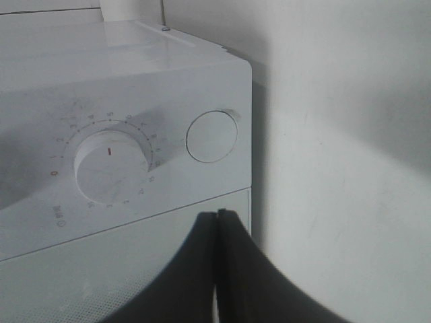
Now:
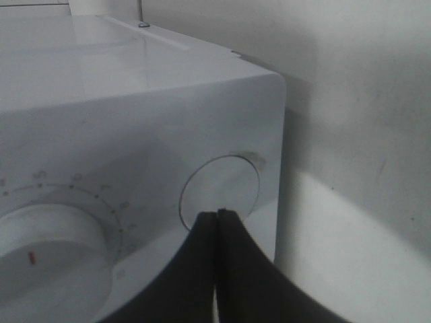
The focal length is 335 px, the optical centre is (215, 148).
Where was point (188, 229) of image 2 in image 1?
[192, 156]
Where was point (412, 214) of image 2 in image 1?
[320, 141]
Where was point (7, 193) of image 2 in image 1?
[94, 122]
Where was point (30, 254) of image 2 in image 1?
[109, 149]
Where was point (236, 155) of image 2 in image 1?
[220, 111]
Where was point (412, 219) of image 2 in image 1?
[320, 144]
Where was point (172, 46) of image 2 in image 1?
[184, 44]
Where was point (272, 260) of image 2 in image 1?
[250, 187]
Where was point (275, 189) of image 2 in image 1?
[248, 135]
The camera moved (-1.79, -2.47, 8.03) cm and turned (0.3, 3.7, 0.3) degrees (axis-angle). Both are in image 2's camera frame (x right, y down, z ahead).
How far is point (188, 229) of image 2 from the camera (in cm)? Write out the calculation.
In image 1: (192, 156)
Lens distortion: small
With the camera's turn undone = (192, 156) rotated by (-0.3, -3.7, -0.3) degrees = (170, 158)
Parallax in y = 158 - 229 = -71 px
Pixels from centre = 158 - 148 = 10 px
Depth = (focal length × move down - pixels from centre × move ahead) / parallax = (335 × (-2.47) - 10 × 8.03) / (-71) = (-827.45 - 80.3) / (-71) = -907.75 / (-71) = 12.8 cm
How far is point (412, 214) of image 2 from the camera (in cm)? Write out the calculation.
In image 1: (320, 141)
Lens distortion: small
With the camera's turn undone = (320, 141) rotated by (-0.3, -3.7, -0.3) degrees = (297, 142)
Parallax in x = 297 - 412 = -115 px
Pixels from centre = 297 - 215 = 82 px
Depth = (focal length × move right - pixels from centre × move ahead) / parallax = (335 × (-1.79) - 82 × 8.03) / (-115) = (-599.65 - 658.46) / (-115) = -1258.11 / (-115) = 10.9 cm
